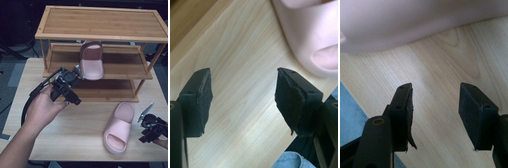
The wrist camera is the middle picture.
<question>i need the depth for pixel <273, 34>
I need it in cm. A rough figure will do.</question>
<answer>Close to 32 centimeters.</answer>
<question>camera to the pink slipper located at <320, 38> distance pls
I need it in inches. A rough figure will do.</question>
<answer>Around 11 inches.</answer>
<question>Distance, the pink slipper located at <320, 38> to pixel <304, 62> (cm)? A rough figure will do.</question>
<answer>5 centimeters</answer>
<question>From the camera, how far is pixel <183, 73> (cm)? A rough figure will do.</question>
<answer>Its depth is about 28 centimeters.</answer>
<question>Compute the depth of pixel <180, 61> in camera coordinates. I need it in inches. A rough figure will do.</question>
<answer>The camera is 11 inches from pixel <180, 61>.</answer>
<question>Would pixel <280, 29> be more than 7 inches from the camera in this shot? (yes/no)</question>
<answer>yes</answer>
